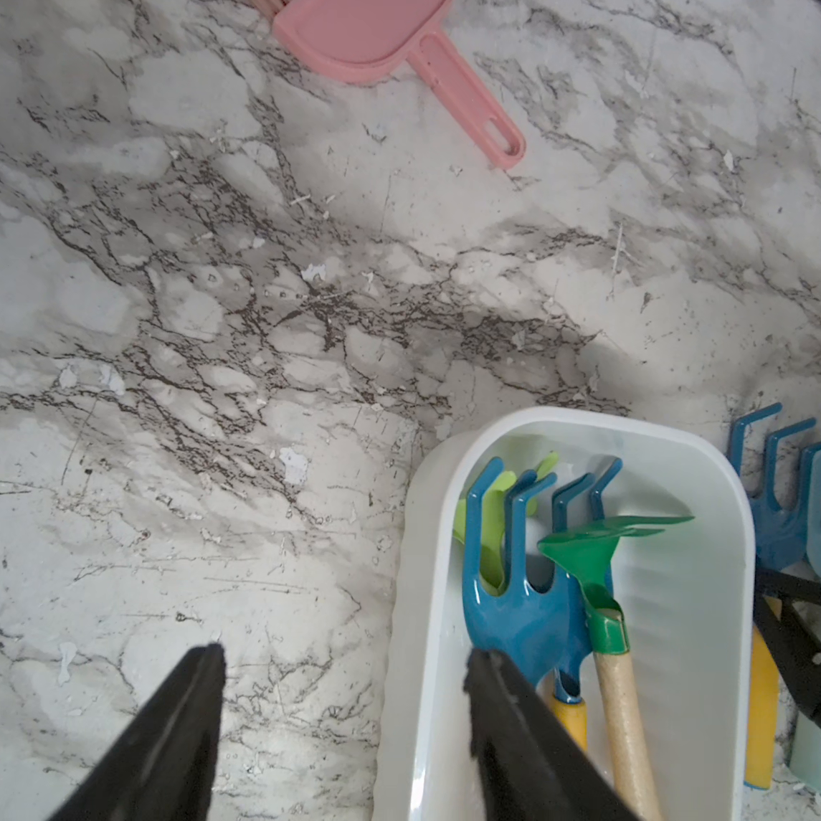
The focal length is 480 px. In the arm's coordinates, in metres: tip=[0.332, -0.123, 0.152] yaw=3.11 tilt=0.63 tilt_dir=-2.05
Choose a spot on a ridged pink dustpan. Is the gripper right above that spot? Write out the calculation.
Ridged pink dustpan: pixel (358, 16)
Going straight down, the gripper lands at: (255, 540)
Error right in the image ≈ 0.048 m
Error up in the image ≈ 0.245 m
Image right, in the arm's axes = (cos(yaw), sin(yaw)) = (cos(3.11), sin(3.11)) = (-1.000, 0.032)
Image up, in the arm's axes = (-sin(yaw), cos(yaw)) = (-0.032, -1.000)
Move = error right · image right + error up · image up = 0.048 · (-1.000, 0.032) + 0.245 · (-0.032, -1.000) = (-0.056, -0.243) m
Target = tip + move = (0.332, -0.123) + (-0.056, -0.243) = (0.276, -0.366) m
Length of the move = √((-0.056)² + (-0.243)²) = 0.249 m
Lined up (within 0.02 m)? 0.249 ≥ 0.02, so no
